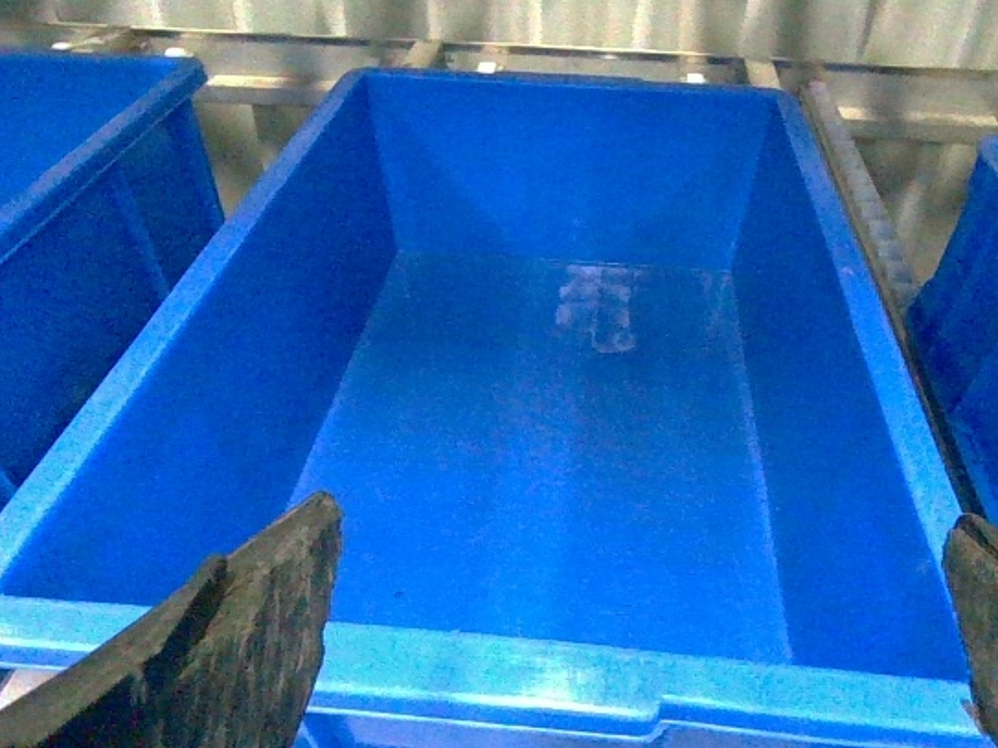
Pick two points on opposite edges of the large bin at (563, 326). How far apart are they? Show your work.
True size ≈ 34.8 cm
Edge pixels: (85, 409), (936, 454)
Apparent size = sqrt((936 - 85)^2 + (454 - 409)^2) = 852 px
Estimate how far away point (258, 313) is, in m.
0.426
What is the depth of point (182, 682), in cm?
6.9
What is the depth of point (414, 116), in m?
0.635
